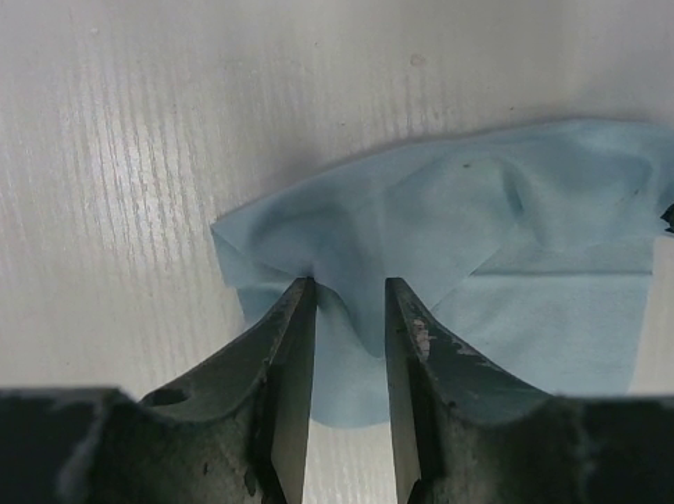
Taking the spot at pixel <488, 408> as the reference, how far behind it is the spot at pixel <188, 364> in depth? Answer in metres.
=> 0.09
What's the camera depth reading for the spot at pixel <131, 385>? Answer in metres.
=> 0.16
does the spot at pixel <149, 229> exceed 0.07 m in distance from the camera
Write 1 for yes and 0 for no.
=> 1
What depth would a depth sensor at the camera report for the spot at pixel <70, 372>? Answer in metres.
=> 0.16
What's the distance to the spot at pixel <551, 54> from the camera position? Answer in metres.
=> 0.15
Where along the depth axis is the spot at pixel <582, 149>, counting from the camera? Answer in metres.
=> 0.15
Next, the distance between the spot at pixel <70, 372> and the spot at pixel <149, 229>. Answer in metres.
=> 0.05
